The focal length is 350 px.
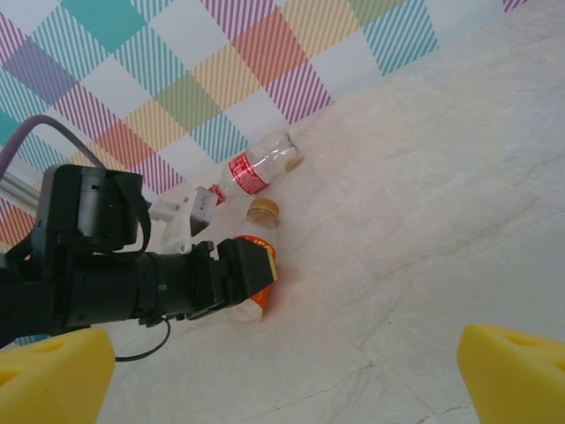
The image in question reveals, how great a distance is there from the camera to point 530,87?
1.203 feet

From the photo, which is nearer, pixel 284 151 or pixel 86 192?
pixel 86 192

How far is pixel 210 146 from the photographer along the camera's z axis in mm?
673

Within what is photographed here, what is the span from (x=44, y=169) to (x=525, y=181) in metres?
0.848

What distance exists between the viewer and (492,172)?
1.093 ft

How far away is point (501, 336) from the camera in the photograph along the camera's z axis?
8.0 cm

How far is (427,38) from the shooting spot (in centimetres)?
50.6

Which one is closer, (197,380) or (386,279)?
(386,279)

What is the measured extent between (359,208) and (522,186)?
6.21 inches

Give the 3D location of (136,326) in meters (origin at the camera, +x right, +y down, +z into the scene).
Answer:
(-0.211, 0.168, 0.513)

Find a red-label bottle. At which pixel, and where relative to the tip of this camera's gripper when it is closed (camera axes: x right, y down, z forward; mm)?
(252, 170), offset (-39, -96, 406)

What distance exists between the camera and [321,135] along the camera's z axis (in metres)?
0.537

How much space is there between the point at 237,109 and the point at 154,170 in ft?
0.782

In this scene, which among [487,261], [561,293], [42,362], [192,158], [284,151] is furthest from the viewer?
[192,158]

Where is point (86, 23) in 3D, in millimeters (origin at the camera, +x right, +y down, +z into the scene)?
(-288, -286, 517)

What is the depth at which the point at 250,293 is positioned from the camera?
319 millimetres

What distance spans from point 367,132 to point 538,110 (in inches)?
7.51

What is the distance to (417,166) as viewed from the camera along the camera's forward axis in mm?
392
